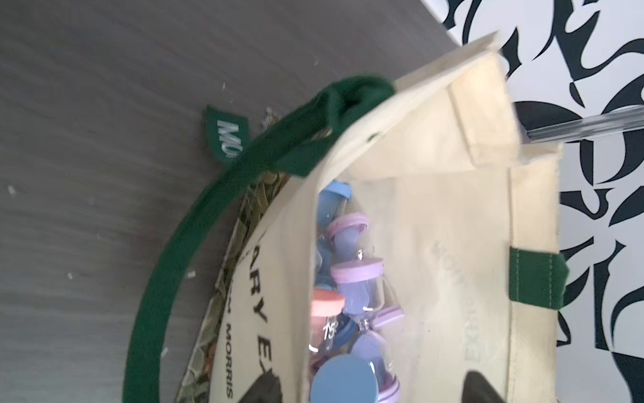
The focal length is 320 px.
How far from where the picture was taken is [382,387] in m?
0.238

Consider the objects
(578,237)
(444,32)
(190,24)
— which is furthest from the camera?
(578,237)

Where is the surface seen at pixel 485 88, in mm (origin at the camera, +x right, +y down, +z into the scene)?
(90, -57, 168)

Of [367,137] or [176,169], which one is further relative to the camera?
[176,169]

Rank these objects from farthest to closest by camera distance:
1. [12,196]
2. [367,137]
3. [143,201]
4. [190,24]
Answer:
1. [190,24]
2. [143,201]
3. [12,196]
4. [367,137]

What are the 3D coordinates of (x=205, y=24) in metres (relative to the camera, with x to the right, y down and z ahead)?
(-0.101, -0.147, 0.305)

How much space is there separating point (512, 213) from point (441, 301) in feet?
0.281

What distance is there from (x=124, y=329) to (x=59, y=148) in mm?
125

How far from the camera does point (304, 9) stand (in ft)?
1.234

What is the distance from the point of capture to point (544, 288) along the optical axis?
0.203m

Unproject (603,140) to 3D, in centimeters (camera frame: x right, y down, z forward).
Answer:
(67.2, -13.6, 69.8)

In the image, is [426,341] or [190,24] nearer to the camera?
[426,341]

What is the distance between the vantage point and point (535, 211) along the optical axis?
20.7 centimetres

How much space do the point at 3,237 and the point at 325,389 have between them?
21.7cm

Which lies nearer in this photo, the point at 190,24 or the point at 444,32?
the point at 190,24

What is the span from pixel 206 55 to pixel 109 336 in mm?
224

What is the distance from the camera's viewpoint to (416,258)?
0.268 m

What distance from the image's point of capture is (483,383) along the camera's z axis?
0.080 m

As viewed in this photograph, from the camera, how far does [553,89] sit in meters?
0.697

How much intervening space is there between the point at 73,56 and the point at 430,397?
13.70 inches

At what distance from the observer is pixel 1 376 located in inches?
8.37

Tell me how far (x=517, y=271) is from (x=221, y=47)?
1.010ft

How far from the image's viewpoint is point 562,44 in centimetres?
60.0
